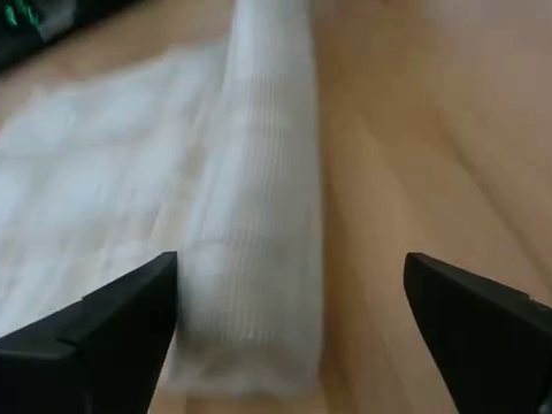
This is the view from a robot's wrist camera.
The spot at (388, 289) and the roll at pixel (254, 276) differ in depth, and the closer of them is the roll at pixel (254, 276).
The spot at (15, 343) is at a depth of 0.06 m.
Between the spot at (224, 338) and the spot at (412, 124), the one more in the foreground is the spot at (224, 338).
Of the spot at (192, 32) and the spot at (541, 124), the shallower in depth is the spot at (541, 124).
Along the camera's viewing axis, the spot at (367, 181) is 0.16 m out.
